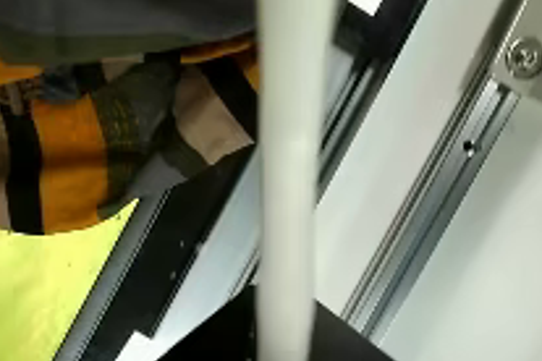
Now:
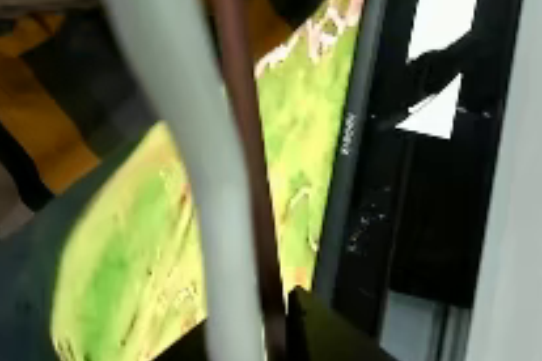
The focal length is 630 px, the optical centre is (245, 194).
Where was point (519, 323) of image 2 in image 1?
[415, 81]
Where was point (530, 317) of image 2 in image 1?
[425, 79]
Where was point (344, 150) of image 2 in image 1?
out of view
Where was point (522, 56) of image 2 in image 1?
out of view
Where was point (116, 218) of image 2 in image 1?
out of view
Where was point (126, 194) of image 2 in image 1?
out of view
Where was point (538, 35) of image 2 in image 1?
out of view
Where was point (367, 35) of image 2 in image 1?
out of view
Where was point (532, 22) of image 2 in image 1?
out of view
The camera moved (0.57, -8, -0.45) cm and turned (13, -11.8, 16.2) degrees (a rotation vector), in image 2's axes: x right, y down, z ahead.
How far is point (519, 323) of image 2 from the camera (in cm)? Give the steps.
Match in image 1: (415, 81)
Lens distortion: small
Without the rotation = (415, 81) rotated by (-13, 11.8, -16.2) degrees = (536, 157)
Disparity in y = 157 - 323 = -166 px
Pixels from centre = 157 - 194 = -37 px
Depth = (focal length * move down - pixels from centre * move ahead) / disparity = (630 * (-8) - (-37) * (-0.45)) / (-166) = (-5040 - 16.65) / (-166) = -5056.65 / (-166) = 30.5 cm
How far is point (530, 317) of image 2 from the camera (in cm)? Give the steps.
Match in image 1: (425, 79)
Lens distortion: small
Without the rotation = (425, 79) rotated by (-13, 11.8, -16.2) degrees = (546, 152)
Disparity in y = 152 - 317 = -165 px
Pixels from centre = 152 - 194 = -42 px
Depth = (focal length * move down - pixels from centre * move ahead) / disparity = (630 * (-8) - (-42) * (-0.45)) / (-165) = (-5040 - 18.9) / (-165) = -5058.9 / (-165) = 30.7 cm
